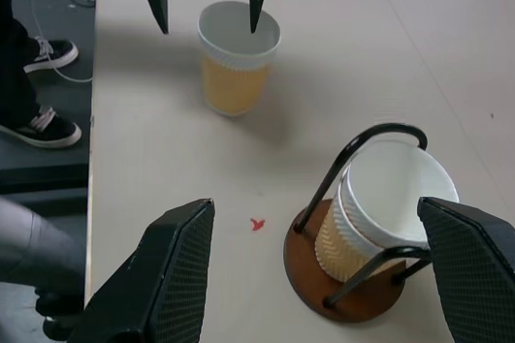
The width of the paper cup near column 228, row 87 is 5.7 cm.
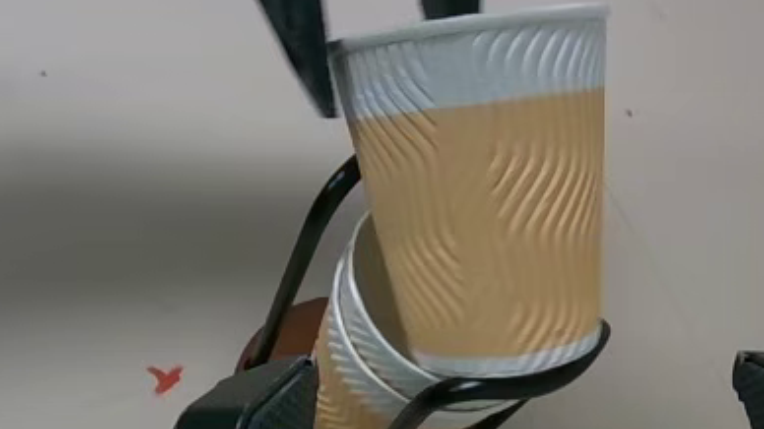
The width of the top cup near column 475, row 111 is 5.9 cm.
